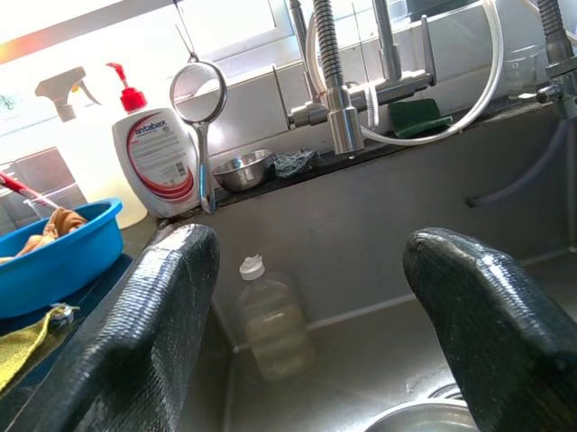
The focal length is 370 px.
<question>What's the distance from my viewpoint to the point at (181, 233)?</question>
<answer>About 0.086 m</answer>
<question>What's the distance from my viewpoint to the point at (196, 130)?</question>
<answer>About 0.460 m</answer>
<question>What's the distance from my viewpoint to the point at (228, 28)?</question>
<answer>About 0.537 m</answer>
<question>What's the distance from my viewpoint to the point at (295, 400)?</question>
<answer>About 0.438 m</answer>
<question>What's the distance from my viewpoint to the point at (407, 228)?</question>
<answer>About 0.493 m</answer>
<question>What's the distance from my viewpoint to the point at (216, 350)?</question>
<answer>About 0.466 m</answer>
